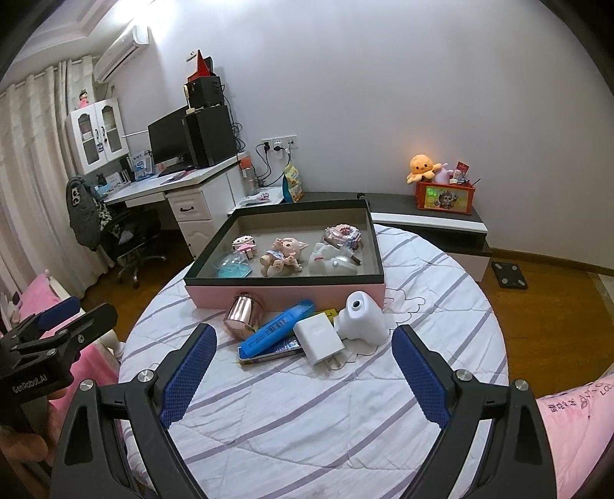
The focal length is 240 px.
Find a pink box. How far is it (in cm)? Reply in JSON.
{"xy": [288, 293], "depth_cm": 30.0}
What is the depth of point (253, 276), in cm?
39.0
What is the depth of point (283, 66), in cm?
105.9
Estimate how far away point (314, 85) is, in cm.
109.9
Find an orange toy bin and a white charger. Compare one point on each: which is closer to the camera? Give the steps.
Orange toy bin: pixel (445, 197), depth ≈ 106.2 cm
White charger: pixel (318, 338), depth ≈ 24.8 cm
Comparison: 24.8 < 106.2
Closer: white charger
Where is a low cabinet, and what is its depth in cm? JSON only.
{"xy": [429, 222], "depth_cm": 103.8}
